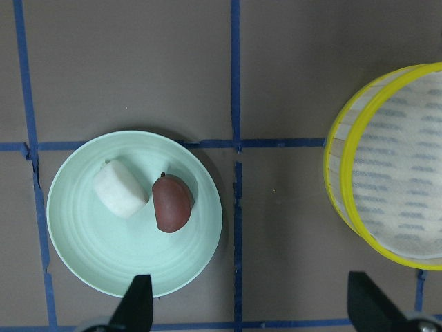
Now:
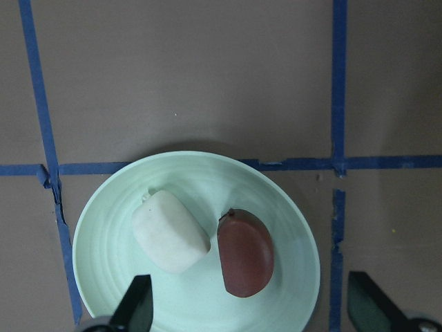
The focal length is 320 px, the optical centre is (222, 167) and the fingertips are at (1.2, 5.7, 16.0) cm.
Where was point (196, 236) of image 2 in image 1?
[138, 191]
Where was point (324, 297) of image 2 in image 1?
[229, 239]
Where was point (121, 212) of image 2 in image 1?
[84, 178]
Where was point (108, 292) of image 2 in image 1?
[71, 240]
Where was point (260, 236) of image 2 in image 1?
[181, 190]
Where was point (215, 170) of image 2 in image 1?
[153, 146]
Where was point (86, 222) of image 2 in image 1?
[58, 184]
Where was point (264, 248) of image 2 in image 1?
[184, 198]
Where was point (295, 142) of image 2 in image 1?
[208, 128]
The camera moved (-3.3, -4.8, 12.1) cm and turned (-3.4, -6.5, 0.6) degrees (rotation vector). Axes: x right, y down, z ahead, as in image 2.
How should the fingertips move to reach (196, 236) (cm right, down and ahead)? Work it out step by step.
In image 1: (138, 191)
Lens distortion: small
Without the rotation = (138, 191) rotated by (3.4, 6.5, -0.6) degrees = (176, 172)
Parallax in y = 172 − 236 = -64 px
Pixels from centre = 172 − 167 = 5 px
Depth = (focal length × move down − pixels from centre × move ahead) / parallax = (320 × (-4.8) − 5 × 12.1) / (-64) = (-1536 − 60.5) / (-64) = -1596.5 / (-64) = 24.9 cm
Right of the camera = (x − centre x) × depth / focal length = (196 − 222) × 24.9 / 320 = -2.0 cm
Down from the camera = (y − centre y) × depth / focal length = (236 − 167) × 24.9 / 320 = 5.4 cm
From the fingertips = (right, down, depth) − fingertips = (-2.0, 5.4, 24.9) − (1.2, 5.7, 16.0) = (-3.2, -0.3, 8.9) cm
Would closing now pinch that exact spot? no
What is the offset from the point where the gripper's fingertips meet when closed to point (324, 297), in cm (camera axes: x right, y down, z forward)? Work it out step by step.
In image 1: (229, 239)
Lens distortion: small
Without the rotation = (229, 239) rotated by (3.4, 6.5, -0.6) degrees = (266, 220)
Parallax in y = 220 − 297 = -77 px
Pixels from centre = 220 − 167 = 53 px
Depth = (focal length × move down − pixels from centre × move ahead) / parallax = (320 × (-4.8) − 53 × 12.1) / (-77) = (-1536 − 641.3) / (-77) = -2177.3 / (-77) = 28.3 cm
Right of the camera = (x − centre x) × depth / focal length = (324 − 222) × 28.3 / 320 = 9.0 cm
Down from the camera = (y − centre y) × depth / focal length = (297 − 167) × 28.3 / 320 = 11.5 cm
From the fingertips = (right, down, depth) − fingertips = (9.0, 11.5, 28.3) − (1.2, 5.7, 16.0) = (7.8, 5.8, 12.3) cm
Would closing now pinch that exact spot? no
